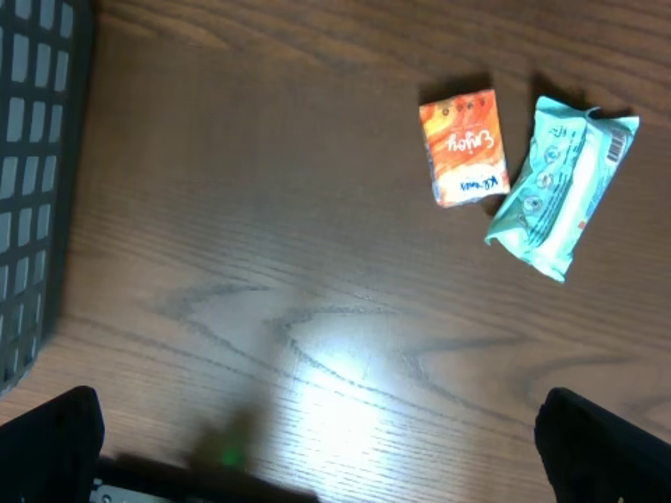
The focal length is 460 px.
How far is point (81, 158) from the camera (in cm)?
37.8
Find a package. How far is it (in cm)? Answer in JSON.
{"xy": [580, 146], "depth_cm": 32.0}
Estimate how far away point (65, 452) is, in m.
0.083
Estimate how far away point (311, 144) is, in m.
0.359
